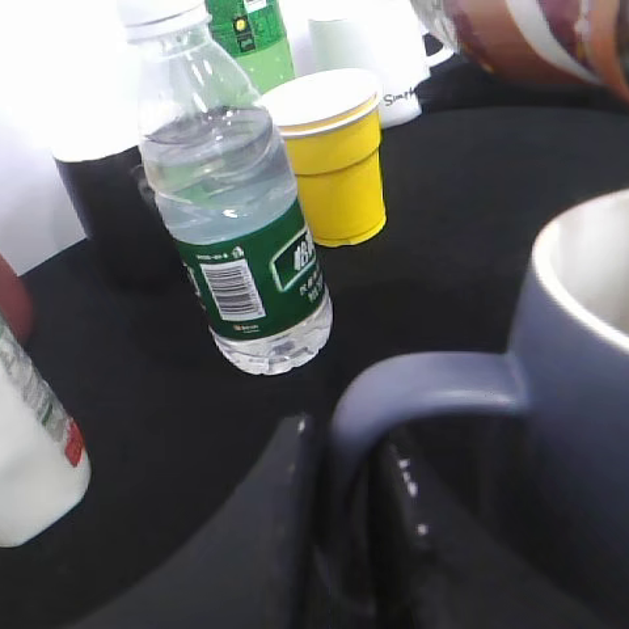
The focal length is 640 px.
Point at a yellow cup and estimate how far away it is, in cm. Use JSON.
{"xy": [333, 159], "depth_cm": 34.6}
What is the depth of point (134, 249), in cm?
37.1
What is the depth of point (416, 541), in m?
0.077
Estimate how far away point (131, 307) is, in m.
0.377
